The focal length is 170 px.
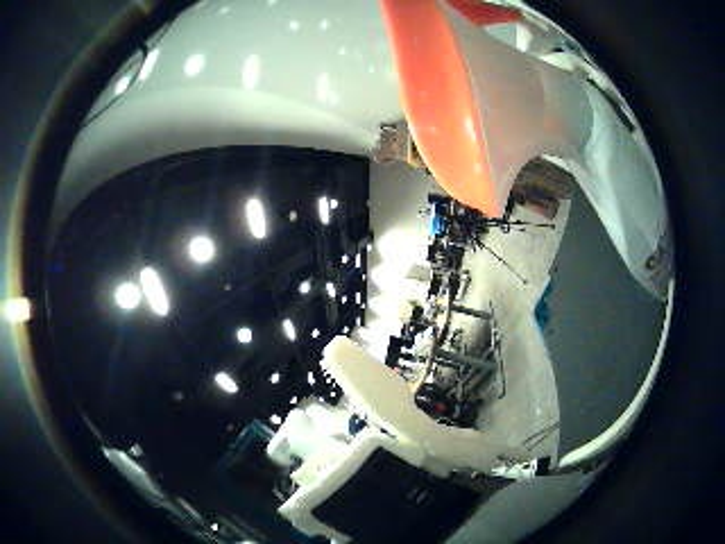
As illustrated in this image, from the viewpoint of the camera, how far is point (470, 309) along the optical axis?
6.861 ft

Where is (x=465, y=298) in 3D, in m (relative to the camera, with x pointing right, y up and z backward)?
(2.369, -0.643, -3.495)

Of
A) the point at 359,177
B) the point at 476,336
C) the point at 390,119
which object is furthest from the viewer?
the point at 359,177

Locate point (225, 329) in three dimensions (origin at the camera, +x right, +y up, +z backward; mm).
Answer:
(-2711, -1207, -2768)

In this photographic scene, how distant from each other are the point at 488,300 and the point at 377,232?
4892 millimetres

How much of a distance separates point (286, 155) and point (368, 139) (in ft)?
6.125

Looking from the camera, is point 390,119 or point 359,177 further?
point 359,177

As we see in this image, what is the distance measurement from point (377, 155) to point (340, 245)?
12.801 feet

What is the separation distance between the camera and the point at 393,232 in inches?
239.98

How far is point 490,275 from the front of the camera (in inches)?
94.64

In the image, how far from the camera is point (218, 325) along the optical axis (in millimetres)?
2645

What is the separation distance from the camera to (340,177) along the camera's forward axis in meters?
4.874

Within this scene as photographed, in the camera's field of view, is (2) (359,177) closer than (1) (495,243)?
No

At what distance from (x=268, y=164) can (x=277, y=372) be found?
16.952 ft

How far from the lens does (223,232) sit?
98.23 inches

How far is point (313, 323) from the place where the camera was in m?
5.241

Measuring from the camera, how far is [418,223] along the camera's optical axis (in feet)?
17.814

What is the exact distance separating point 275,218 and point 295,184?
3.202 ft

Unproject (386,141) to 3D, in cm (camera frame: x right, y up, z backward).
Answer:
(31.0, 155.3, -177.1)

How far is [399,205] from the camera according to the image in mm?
5658

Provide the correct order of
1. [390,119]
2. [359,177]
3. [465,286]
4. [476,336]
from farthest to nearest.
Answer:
[359,177] > [465,286] > [476,336] > [390,119]

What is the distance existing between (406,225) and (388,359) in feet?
15.395
